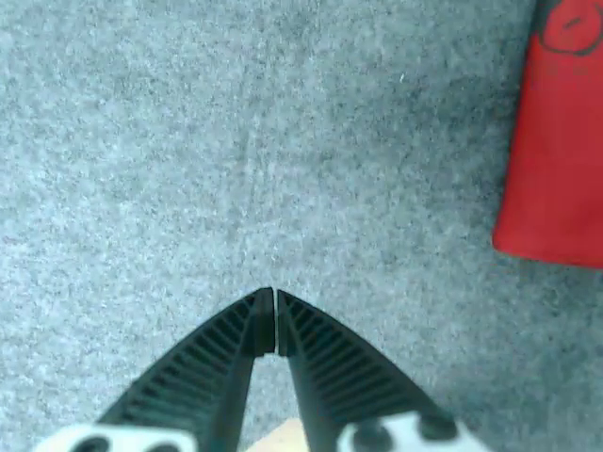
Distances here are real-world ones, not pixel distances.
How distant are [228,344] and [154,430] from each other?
30 millimetres

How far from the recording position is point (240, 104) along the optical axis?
203 mm

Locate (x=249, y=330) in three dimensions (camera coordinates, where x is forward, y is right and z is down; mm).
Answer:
(112, -13, 27)

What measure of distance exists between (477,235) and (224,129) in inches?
5.31

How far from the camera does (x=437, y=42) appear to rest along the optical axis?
0.633 feet

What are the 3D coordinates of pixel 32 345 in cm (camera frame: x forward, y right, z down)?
(23.9, -15.0, 6.7)

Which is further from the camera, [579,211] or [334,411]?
[579,211]

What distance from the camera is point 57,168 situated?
214 mm

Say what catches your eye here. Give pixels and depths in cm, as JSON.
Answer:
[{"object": "red shirt", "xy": [556, 141], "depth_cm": 18.3}]

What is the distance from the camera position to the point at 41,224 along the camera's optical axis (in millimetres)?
221

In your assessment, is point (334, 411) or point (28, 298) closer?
point (334, 411)

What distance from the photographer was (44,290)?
0.231m

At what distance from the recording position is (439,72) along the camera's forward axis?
0.196 m

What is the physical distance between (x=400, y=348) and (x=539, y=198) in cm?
10.0

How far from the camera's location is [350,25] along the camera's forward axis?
7.61 inches

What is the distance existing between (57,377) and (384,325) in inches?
7.31

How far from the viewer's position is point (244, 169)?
210 mm
